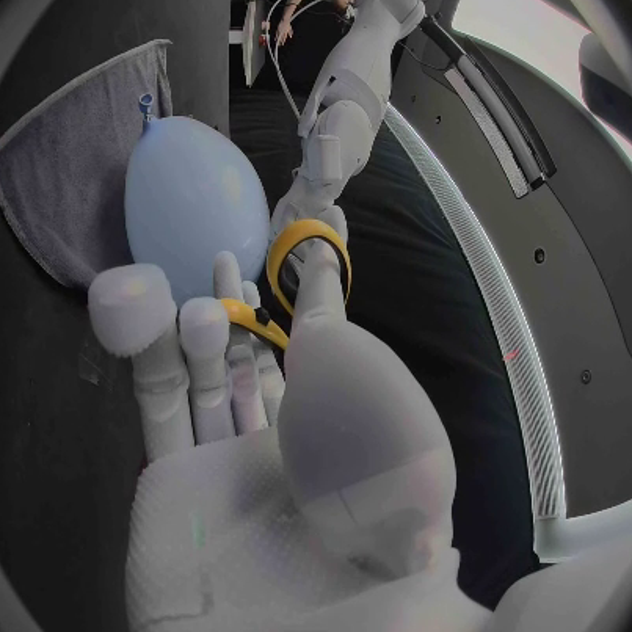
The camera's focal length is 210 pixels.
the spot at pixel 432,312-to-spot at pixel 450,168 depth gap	0.3 meters
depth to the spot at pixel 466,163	1.2 meters
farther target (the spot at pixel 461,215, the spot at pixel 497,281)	the spot at pixel 461,215
